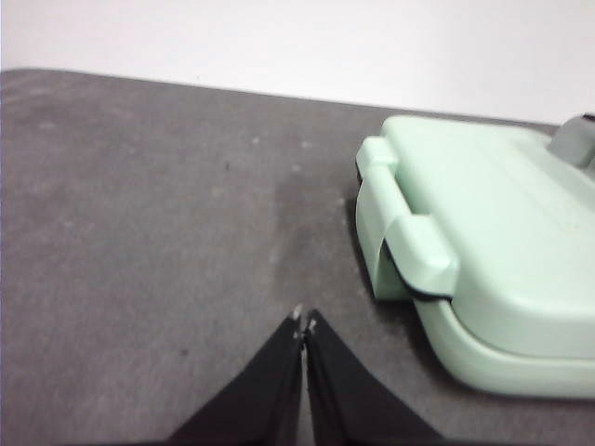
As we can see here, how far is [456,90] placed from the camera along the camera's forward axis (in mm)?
716

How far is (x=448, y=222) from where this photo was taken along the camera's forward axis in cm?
24.6

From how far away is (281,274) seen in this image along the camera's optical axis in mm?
317

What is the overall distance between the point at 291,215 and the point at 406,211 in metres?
0.140

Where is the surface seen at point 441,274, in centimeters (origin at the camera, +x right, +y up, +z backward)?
(7.2, -2.7, -22.2)

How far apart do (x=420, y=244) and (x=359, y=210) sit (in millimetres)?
113

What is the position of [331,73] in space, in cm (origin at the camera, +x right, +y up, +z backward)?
(4.3, 24.3, -68.5)

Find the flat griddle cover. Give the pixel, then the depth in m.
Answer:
(493, 232), 0.236 m

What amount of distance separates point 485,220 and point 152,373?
20.8 centimetres

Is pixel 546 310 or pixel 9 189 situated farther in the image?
pixel 9 189

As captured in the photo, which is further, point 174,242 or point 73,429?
point 174,242

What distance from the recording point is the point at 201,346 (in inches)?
9.98

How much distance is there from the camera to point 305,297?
300mm

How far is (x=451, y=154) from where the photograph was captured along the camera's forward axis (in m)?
0.327

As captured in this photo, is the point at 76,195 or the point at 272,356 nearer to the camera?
the point at 272,356

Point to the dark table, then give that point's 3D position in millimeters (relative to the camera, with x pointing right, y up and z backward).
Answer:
(140,232), at (-131, -7, -338)

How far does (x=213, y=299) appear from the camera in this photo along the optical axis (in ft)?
0.940

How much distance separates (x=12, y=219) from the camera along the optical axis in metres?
0.331

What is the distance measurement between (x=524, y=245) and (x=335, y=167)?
0.920 ft
